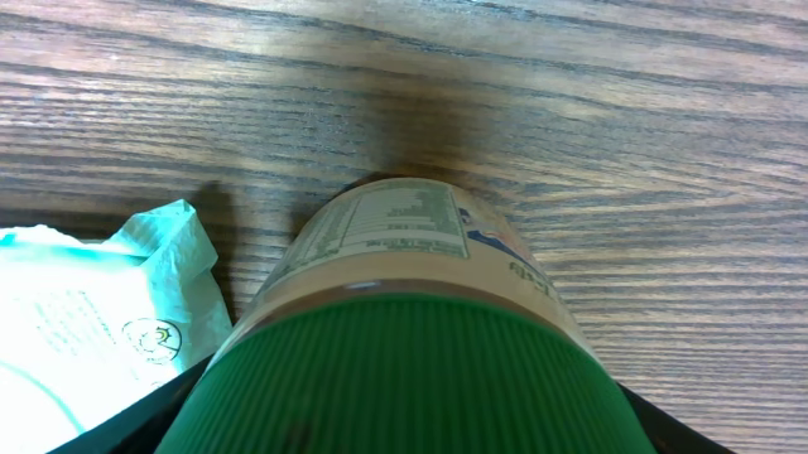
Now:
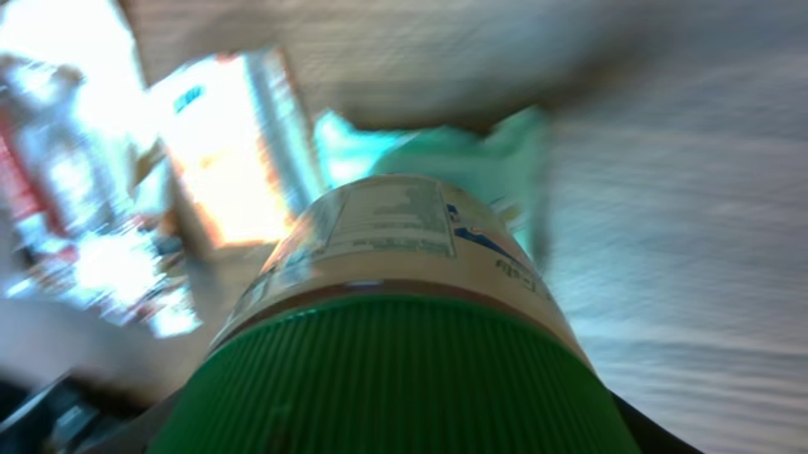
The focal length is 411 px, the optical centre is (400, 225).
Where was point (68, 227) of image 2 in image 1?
out of view
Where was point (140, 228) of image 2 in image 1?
out of view
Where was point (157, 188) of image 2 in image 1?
out of view
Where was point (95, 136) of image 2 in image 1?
out of view
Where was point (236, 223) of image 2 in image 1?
out of view
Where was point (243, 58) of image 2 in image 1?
out of view
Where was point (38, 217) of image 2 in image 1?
out of view
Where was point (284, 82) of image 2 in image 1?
out of view
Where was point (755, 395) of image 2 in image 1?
out of view
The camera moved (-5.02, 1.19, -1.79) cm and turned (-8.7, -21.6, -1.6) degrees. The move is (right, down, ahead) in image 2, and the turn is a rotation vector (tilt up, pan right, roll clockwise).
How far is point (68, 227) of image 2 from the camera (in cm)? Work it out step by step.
Same point in image 1: out of view, so can't triangulate
Depth by eye ≈ 21.5 cm
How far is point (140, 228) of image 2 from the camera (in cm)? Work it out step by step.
Same point in image 1: out of view, so can't triangulate
Depth by eye ≈ 21.6 cm
